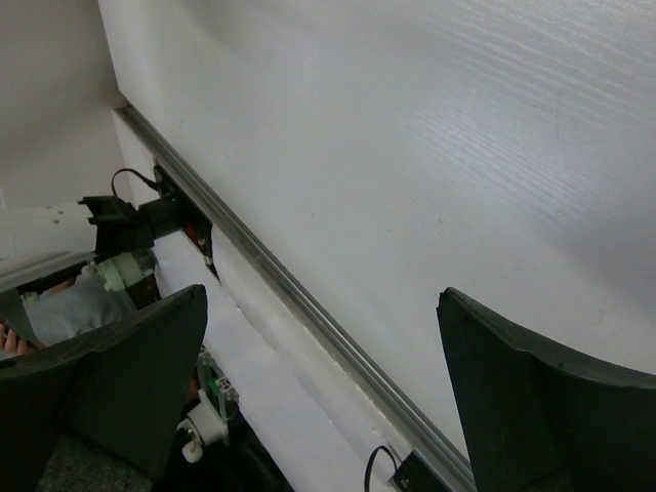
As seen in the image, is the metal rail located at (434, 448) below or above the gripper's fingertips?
below
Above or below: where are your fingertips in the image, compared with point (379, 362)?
above
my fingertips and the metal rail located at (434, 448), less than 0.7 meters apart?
yes
